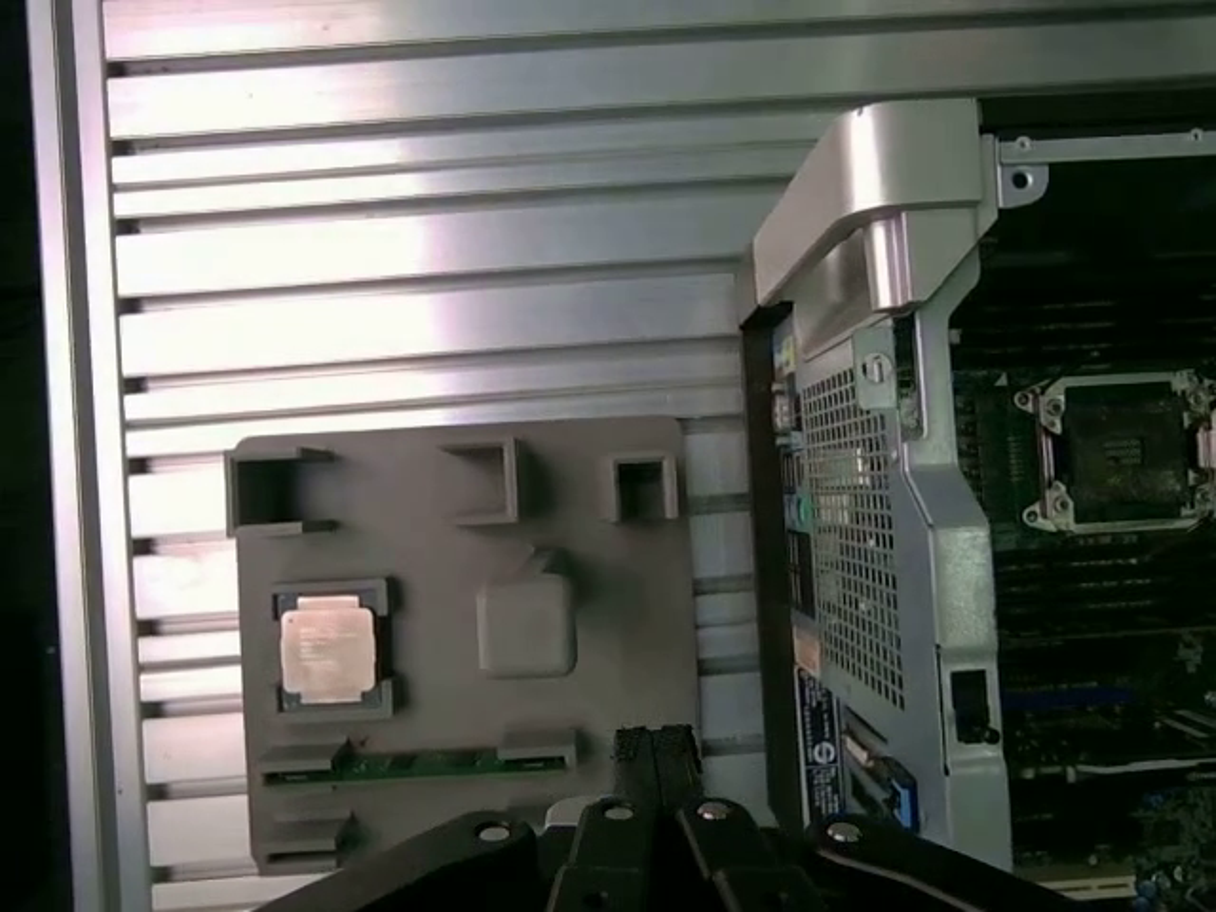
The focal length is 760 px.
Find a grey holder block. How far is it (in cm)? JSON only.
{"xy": [639, 485], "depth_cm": 35.5}
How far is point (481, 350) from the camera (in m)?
0.372
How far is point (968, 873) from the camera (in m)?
0.096
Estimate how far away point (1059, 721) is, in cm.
32.4
